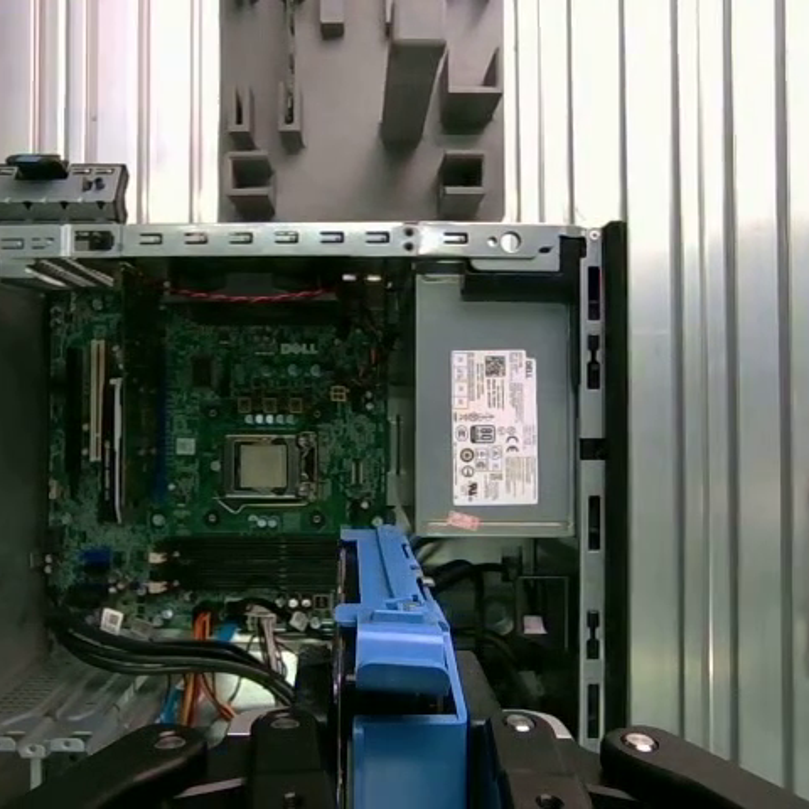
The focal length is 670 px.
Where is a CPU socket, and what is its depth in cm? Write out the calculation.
Position in the image: (265, 467)
Edges: (223, 467), (316, 467)
Apparent size = 316 - 223 = 93 px
Physical size ≈ 6.5 cm
Distance from the camera = focal length * physical size / apparent size = 670 * 6.5 / 93 = 46.8 cm
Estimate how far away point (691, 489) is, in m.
0.49
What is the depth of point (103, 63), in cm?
49.7
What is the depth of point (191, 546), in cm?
47.1
